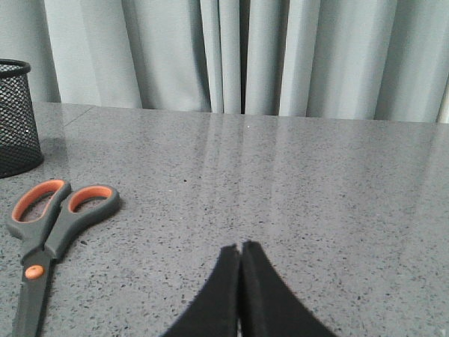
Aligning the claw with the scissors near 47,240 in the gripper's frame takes 13 centimeters left and 6 centimeters down.
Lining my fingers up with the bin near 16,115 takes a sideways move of 21 centimeters left.
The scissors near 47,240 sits 19 centimeters from the gripper's fingertips.
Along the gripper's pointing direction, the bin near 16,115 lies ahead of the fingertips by 25 centimeters.
